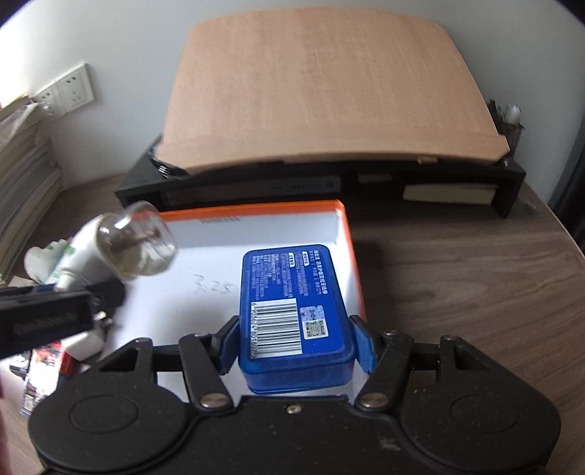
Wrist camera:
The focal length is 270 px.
So how far away from us is the spot at (319, 342) in this picture?
[A] 4.5 centimeters [B] 18.1 centimeters [C] 7.2 centimeters [D] 11.4 centimeters
[D]
So how far away from us is the spot at (248, 97) in this picture?
[A] 101.7 centimeters [B] 50.2 centimeters [C] 24.8 centimeters [D] 205.9 centimeters
[C]
So how far away from us is the spot at (121, 141) in this picture?
[A] 78.5 centimeters [B] 40.4 centimeters [C] 152.7 centimeters [D] 20.8 centimeters
[B]
So how far away from us is the spot at (115, 98) in this picture?
[A] 10.9 centimeters [B] 16.0 centimeters [C] 34.2 centimeters [D] 23.4 centimeters
[C]
So how far away from us is the spot at (357, 91) in this picture?
[A] 24.5 centimeters [B] 45.9 centimeters [C] 86.3 centimeters [D] 162.1 centimeters
[A]
So how far away from us is the spot at (279, 190) in this picture?
[A] 119.3 centimeters [B] 77.2 centimeters [C] 49.9 centimeters [D] 32.3 centimeters
[D]
